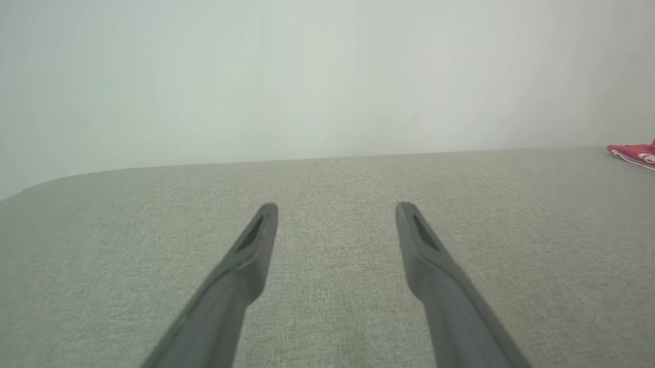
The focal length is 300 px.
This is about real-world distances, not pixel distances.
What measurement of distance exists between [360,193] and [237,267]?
240 millimetres

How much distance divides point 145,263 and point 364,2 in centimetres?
48.6

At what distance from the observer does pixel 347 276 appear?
0.687ft

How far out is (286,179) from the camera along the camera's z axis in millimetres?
342

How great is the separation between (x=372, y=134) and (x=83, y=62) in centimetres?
49.9

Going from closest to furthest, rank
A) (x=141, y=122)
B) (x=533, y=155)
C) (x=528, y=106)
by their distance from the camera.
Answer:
(x=533, y=155) < (x=141, y=122) < (x=528, y=106)

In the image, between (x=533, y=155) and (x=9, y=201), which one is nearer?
(x=9, y=201)

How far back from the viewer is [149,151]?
21.28 inches

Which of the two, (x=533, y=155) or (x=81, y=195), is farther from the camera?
(x=533, y=155)

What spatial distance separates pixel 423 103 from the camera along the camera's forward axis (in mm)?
575

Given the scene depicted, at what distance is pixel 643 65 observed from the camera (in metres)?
0.583

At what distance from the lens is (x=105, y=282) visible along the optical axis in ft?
0.682

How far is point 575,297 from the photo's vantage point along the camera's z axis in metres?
0.192

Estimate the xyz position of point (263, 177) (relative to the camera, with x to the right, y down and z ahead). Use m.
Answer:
(-0.075, -0.007, 0.349)

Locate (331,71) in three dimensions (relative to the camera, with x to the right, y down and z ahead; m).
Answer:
(0.007, -0.198, 0.528)

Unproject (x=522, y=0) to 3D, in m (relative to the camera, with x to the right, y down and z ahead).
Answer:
(0.340, -0.321, 0.510)

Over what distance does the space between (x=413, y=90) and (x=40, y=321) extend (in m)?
0.582

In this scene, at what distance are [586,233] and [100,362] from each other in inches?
15.00

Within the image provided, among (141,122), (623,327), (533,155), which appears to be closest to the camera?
(623,327)

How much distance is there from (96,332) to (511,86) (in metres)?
0.709

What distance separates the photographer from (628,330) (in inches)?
6.69

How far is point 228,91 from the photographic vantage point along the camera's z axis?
52.0 cm

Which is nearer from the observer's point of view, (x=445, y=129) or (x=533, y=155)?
(x=533, y=155)
